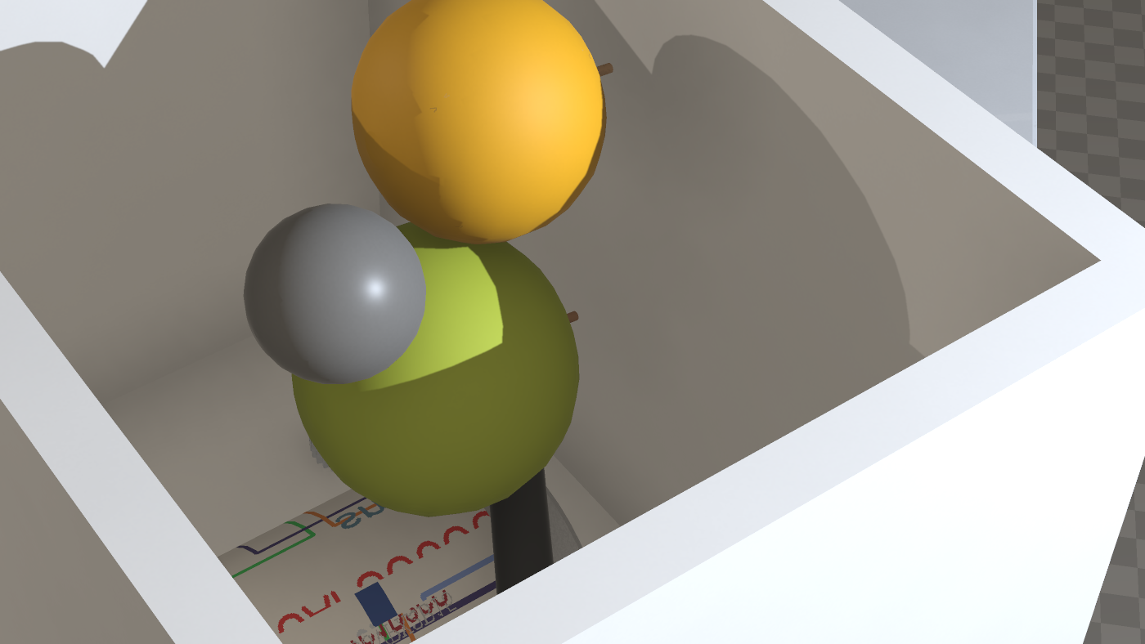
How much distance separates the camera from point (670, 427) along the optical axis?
22.35 inches

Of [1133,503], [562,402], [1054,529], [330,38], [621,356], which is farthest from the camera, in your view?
[1133,503]

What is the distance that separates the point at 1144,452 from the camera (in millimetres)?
425

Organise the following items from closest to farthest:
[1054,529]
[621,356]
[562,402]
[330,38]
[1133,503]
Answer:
1. [1054,529]
2. [562,402]
3. [621,356]
4. [330,38]
5. [1133,503]

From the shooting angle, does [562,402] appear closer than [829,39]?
No

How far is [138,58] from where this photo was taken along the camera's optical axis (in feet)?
1.895

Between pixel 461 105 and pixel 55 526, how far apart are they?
13.5 cm

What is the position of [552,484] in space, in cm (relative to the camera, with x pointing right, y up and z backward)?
(-0.6, -5.0, -63.3)

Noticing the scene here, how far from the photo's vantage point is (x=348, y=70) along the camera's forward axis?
0.630 meters

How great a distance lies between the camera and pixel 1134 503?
160.7 cm

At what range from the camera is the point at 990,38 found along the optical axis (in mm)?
805

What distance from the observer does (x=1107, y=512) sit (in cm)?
43.2

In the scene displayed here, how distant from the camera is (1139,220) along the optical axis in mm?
1844

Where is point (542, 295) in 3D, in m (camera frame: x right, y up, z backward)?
(-0.007, 0.006, -0.486)

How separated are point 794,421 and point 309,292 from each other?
0.139 meters

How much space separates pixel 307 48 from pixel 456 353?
0.591 ft

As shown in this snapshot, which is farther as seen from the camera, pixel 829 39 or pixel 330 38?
pixel 330 38

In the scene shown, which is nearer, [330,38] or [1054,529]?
[1054,529]

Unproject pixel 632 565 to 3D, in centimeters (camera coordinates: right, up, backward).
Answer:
(1.0, -4.0, -33.6)

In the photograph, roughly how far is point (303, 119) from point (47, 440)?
29.1 cm

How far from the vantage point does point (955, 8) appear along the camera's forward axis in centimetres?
81.9

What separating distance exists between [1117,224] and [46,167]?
0.314 meters

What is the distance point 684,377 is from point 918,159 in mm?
139
